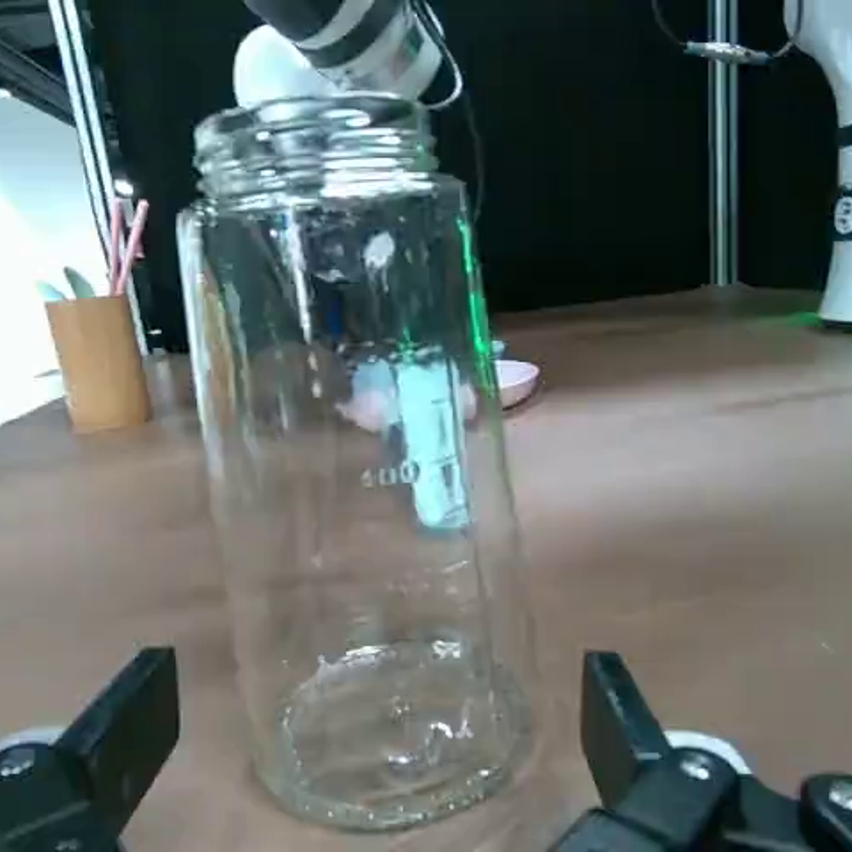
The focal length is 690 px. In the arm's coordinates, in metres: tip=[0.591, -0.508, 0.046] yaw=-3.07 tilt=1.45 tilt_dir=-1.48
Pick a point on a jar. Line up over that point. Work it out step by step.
Jar: pixel (355, 464)
Where the gripper would land: (412, 829)
Offset right in the image ≈ 0.000 m
Offset up in the image ≈ 0.008 m
Image right, in the arm's axes = (cos(yaw), sin(yaw)) = (cos(-3.07), sin(-3.07)) = (-0.997, -0.072)
Image up, in the arm's axes = (-sin(yaw), cos(yaw)) = (0.072, -0.997)
Move = offset right × image right + offset up × image up = 0.000 × (-0.997, -0.072) + 0.008 × (0.072, -0.997) = (0.001, -0.008) m
Goal = tip + move = (0.591, -0.508) + (0.001, -0.008) = (0.592, -0.516) m
Distance to move = √(0.001² + (-0.008)²) = 0.008 m
Lined up already (within 0.02 m)? 0.008 < 0.02, so yes
